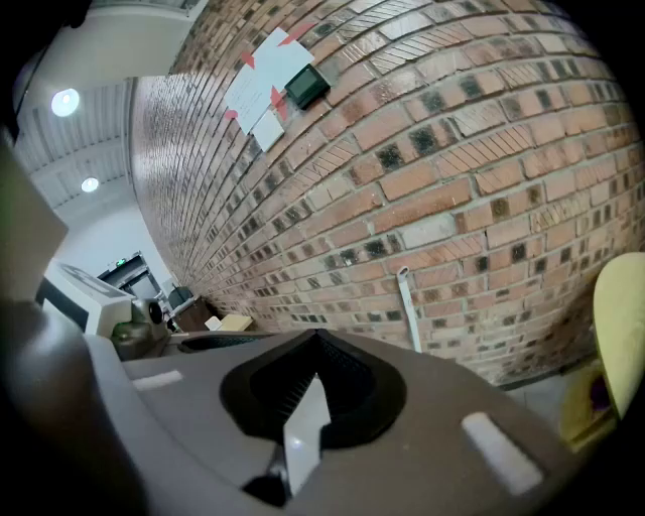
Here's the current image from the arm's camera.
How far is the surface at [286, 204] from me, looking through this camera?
Depth: 0.434 metres.

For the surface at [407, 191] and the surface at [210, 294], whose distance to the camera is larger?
I think the surface at [210, 294].

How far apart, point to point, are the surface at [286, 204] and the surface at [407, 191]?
The distance is about 0.324 metres.

